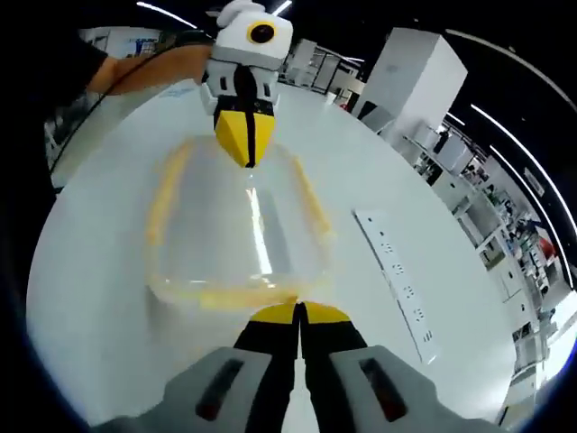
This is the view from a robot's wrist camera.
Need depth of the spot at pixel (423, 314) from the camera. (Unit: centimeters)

22.9 cm

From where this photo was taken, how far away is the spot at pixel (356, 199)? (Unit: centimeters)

37.4 cm

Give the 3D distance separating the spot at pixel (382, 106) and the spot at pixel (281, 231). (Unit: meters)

3.082 m

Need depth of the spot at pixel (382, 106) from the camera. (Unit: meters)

2.379 m

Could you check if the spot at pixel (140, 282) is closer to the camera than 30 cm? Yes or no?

yes

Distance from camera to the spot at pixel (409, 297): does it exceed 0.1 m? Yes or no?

yes

